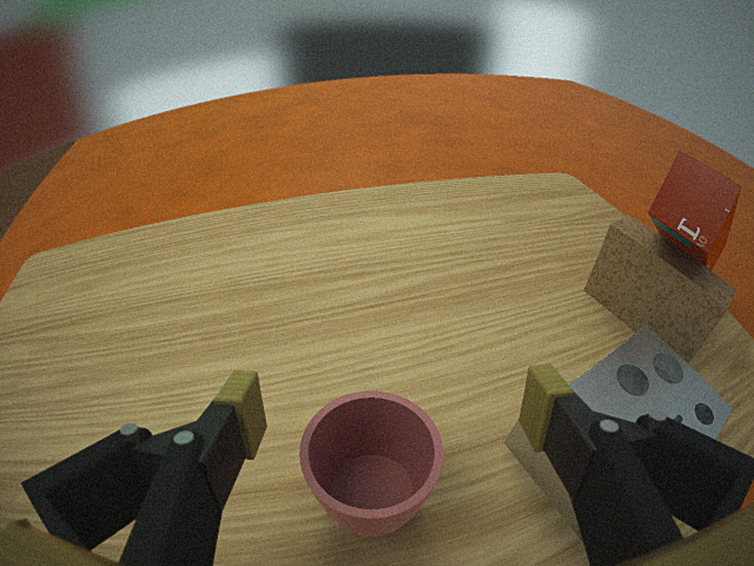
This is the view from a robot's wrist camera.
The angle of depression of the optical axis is 41°.
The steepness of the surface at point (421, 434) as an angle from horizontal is 88°.
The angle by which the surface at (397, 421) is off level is 87°.
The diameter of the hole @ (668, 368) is 0.022 metres.
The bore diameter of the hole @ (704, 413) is 0.014 metres.
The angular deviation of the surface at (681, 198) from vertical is 29°.
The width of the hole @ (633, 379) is 0.021 metres.
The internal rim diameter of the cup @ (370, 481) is 0.041 metres.
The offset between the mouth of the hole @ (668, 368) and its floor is 0.012 metres.
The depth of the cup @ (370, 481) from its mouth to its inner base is 0.043 metres.
